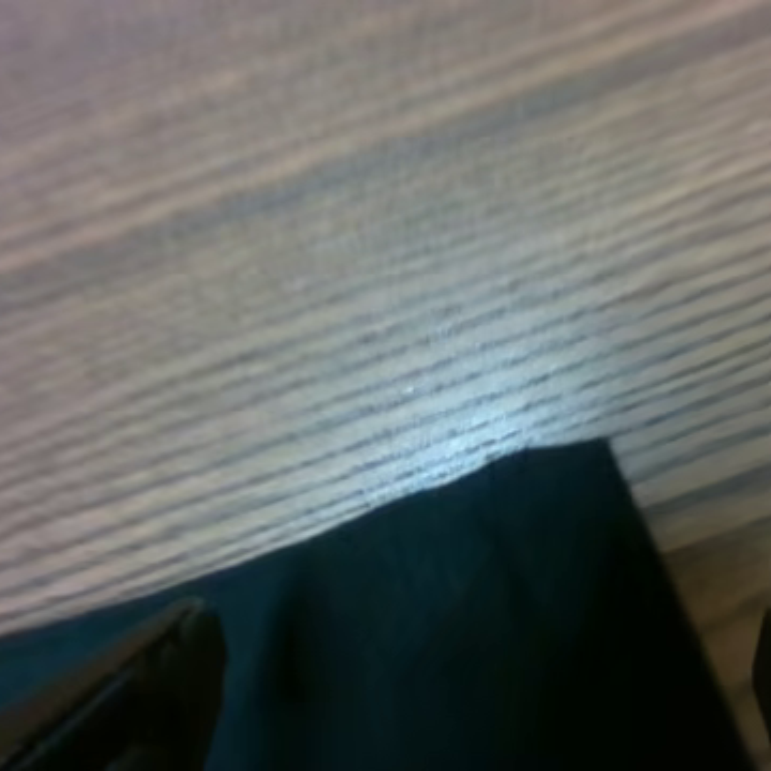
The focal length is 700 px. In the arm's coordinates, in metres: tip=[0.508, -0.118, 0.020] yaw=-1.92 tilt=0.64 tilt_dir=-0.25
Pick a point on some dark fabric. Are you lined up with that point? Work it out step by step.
Dark fabric: pixel (463, 639)
Where the gripper would land if lowered straight down: (500, 614)
Error right in the picture ≈ -0.006 m
Error up in the picture ≈ -0.004 m
Picture right, in the arm's axes = (cos(yaw), sin(yaw)) = (cos(-1.92), sin(-1.92)) = (-0.342, -0.940)
Picture up, in the arm's axes = (-sin(yaw), cos(yaw)) = (0.940, -0.342)
Move = error right × picture right + error up × picture up = -0.006 × (-0.342, -0.940) + (-0.004) × (0.940, -0.342) = (-0.002, 0.007) m
New position = tip + move = (0.508, -0.118) + (-0.002, 0.007) = (0.506, -0.111) m
Length of the move = √((-0.002)² + 0.007²) = 0.007 m
Lined up (within 0.02 m)? 0.007 < 0.02, so yes
